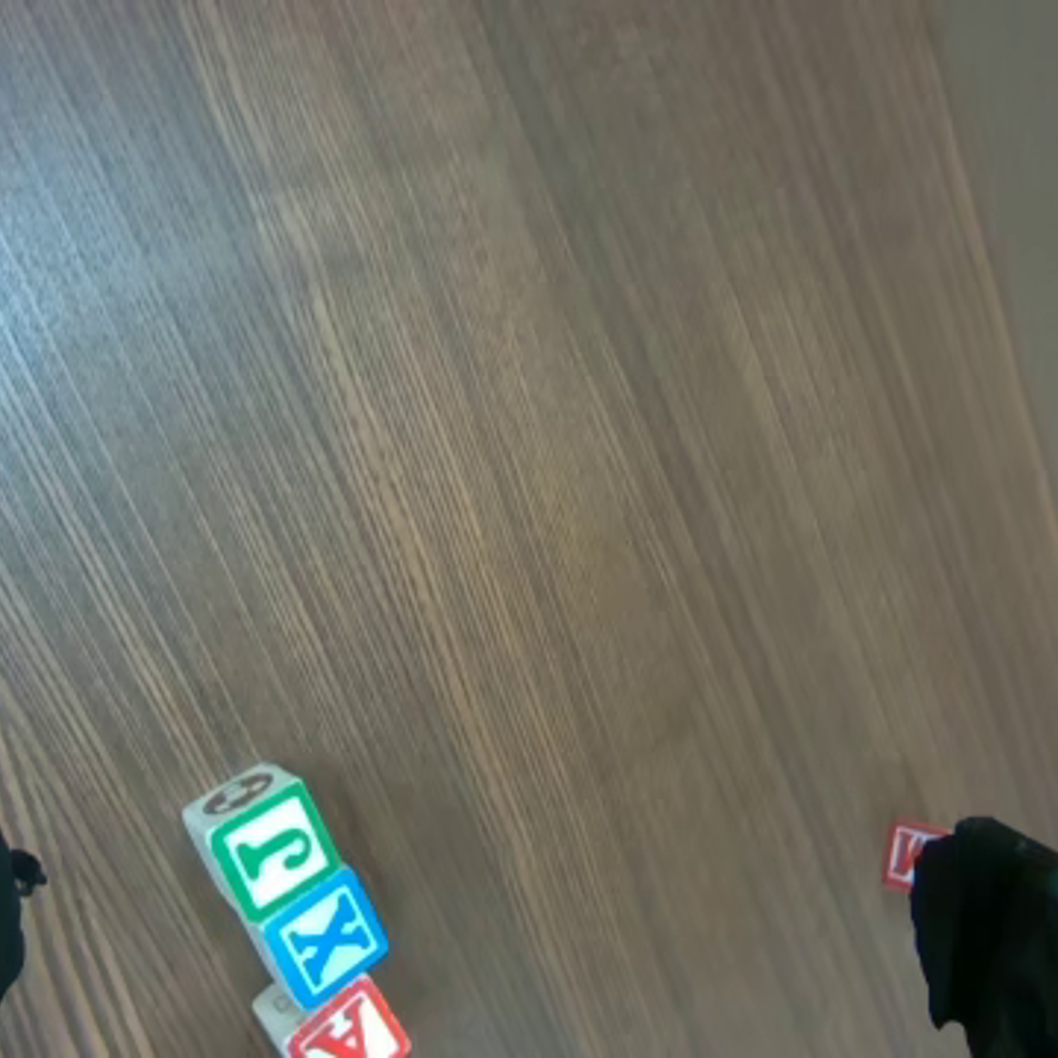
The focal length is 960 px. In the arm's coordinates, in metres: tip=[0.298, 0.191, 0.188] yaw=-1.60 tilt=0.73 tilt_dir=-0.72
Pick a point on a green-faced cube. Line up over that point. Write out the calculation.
Green-faced cube: at (257, 827)
Where the gripper would land: (124, 696)
Gap right in the image ~ 0.030 m
Gap up in the image ~ -0.034 m
Image right, in the arm's axes = (cos(yaw), sin(yaw)) = (cos(-1.60), sin(-1.60)) = (-0.029, -1.000)
Image up, in the arm's axes = (-sin(yaw), cos(yaw)) = (1.000, -0.029)
Move = gap right * image right + gap up * image up = 0.030 * (-0.029, -1.000) + (-0.034) * (1.000, -0.029) = (-0.035, -0.029) m
Goal = tip + move = (0.298, 0.191) + (-0.035, -0.029) = (0.263, 0.162) m
Length of the move = sqrt((-0.035)**2 + (-0.029)**2) = 0.045 m
Lined up before the move (within 0.02 m)? 0.045 >= 0.02, so no
